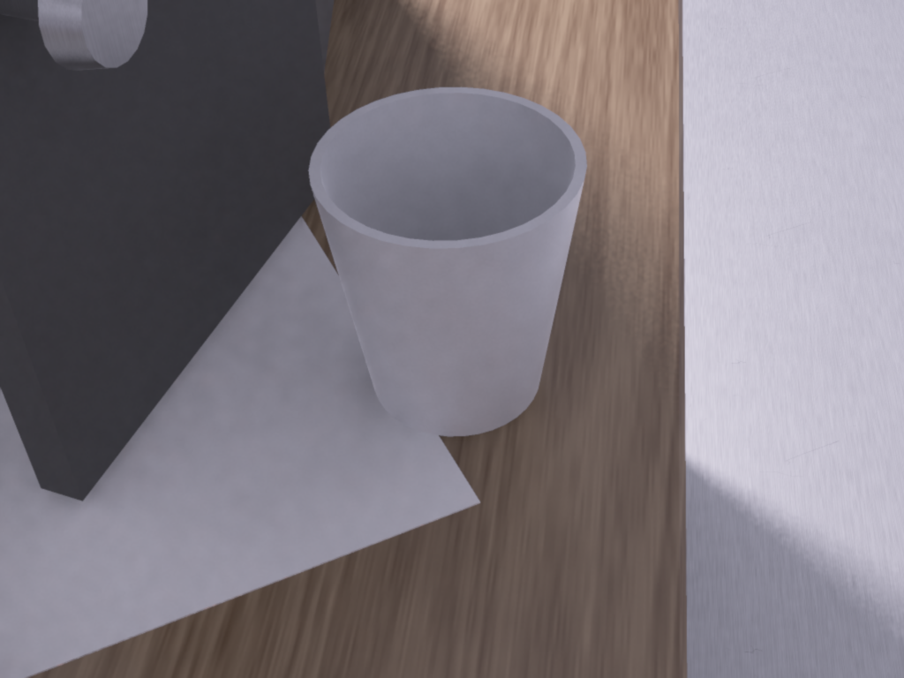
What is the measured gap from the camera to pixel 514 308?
0.325 meters

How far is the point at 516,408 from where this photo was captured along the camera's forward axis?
363mm

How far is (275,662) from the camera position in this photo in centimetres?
30.9

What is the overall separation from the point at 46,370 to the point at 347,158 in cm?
9.9

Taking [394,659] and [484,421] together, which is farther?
[484,421]

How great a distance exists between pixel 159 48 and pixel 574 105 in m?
0.205

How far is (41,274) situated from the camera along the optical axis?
0.304 meters

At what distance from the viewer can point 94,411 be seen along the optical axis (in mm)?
340

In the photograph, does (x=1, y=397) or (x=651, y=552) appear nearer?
(x=651, y=552)

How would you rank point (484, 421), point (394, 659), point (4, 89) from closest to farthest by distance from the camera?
point (4, 89) < point (394, 659) < point (484, 421)

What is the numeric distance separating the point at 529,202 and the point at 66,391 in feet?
0.456

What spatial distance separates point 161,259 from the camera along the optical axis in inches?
13.99

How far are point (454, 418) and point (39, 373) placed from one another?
0.114 metres

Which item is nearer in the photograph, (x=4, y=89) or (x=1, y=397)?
(x=4, y=89)

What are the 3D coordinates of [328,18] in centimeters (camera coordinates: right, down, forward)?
(-5.3, -13.9, 53.7)

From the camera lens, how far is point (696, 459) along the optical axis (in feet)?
4.132

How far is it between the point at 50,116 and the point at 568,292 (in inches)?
7.09

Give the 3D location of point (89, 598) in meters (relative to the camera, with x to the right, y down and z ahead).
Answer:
(-0.095, 0.068, 0.325)

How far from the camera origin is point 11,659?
312mm

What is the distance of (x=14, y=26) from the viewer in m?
0.275

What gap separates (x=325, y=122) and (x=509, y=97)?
0.109 metres

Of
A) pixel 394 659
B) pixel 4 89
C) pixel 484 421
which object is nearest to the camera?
pixel 4 89

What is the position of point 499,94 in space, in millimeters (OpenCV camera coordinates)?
(13, -69, 350)
